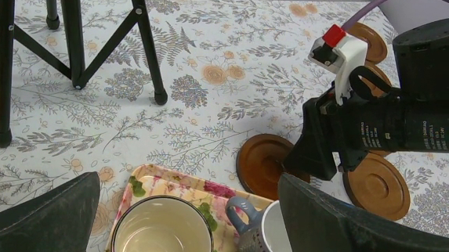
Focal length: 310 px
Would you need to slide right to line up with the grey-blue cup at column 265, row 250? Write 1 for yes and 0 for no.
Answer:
1
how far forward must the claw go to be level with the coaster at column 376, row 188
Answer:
7 inches
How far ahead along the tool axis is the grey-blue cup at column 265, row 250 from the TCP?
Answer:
1 inch
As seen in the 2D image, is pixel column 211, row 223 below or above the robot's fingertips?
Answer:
below
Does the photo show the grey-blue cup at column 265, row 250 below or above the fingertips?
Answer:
below
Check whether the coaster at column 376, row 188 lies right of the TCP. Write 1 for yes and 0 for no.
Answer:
1
